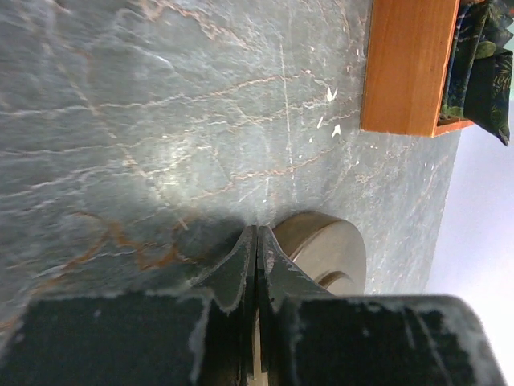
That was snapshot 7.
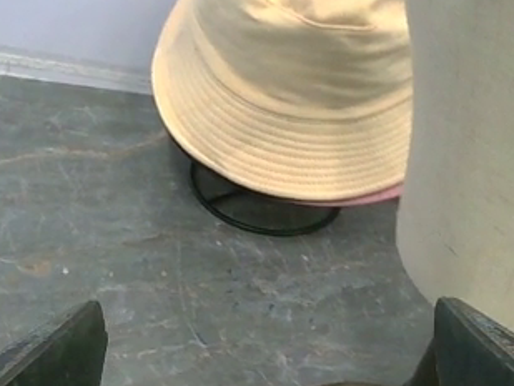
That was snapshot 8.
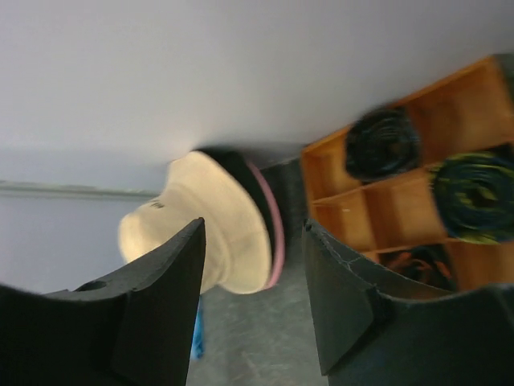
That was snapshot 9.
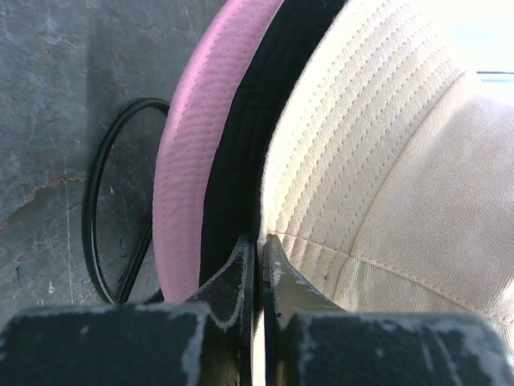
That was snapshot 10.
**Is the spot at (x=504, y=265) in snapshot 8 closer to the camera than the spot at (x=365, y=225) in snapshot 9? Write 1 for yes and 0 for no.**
1

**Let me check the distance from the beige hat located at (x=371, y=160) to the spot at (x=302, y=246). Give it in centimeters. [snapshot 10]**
6.6

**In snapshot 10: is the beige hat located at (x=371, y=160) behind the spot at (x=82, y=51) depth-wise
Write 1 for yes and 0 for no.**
1

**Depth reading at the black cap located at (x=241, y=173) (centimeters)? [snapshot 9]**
46.1

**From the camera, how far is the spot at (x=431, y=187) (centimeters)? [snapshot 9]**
33.6

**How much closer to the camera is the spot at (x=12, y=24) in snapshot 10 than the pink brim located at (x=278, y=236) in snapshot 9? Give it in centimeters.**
34.3

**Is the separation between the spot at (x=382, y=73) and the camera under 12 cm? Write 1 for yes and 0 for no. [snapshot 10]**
0

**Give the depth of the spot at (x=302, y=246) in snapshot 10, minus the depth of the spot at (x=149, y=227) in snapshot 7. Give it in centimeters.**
8.0

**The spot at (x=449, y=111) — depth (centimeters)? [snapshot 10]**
20.4

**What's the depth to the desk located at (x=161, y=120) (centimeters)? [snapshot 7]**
10.3

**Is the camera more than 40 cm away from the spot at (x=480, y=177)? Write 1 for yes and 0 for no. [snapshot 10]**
0

